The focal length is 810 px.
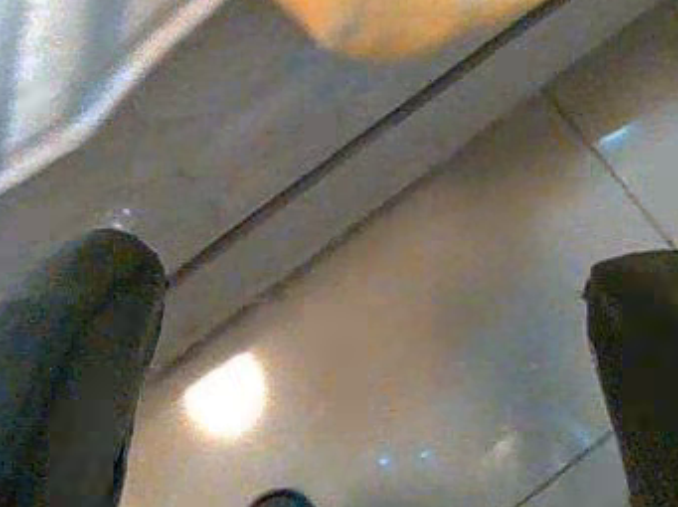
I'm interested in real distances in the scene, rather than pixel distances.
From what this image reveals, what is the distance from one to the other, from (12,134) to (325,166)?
23.6cm

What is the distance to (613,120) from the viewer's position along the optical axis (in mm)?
702

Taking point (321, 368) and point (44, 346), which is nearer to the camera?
point (44, 346)

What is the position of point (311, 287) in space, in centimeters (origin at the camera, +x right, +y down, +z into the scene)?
(-2.4, 2.9, 68.8)

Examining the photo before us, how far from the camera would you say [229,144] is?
263mm

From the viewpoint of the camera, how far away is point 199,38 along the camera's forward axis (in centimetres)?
18.3

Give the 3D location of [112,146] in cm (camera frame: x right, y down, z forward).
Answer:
(-5.7, -2.7, 20.2)

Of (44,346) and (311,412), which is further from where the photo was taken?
(311,412)

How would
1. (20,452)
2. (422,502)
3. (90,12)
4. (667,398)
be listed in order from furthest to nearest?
(422,502), (90,12), (667,398), (20,452)

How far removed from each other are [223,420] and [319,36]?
1.825 feet

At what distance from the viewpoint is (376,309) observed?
26.99 inches

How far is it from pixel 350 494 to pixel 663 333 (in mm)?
617

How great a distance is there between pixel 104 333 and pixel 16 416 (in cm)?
1.7

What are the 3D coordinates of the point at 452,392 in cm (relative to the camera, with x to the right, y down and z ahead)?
(9.3, 11.4, 67.9)

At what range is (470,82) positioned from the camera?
0.434 meters

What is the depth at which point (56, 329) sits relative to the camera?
74 mm

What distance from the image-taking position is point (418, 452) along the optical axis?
675 millimetres

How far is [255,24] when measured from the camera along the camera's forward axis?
19.3 centimetres

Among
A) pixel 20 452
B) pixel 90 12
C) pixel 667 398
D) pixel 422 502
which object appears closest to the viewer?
pixel 20 452

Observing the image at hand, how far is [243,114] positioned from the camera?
0.243 m

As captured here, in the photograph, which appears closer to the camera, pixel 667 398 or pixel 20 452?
pixel 20 452

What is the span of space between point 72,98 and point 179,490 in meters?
0.557

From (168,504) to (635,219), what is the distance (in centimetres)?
45.5
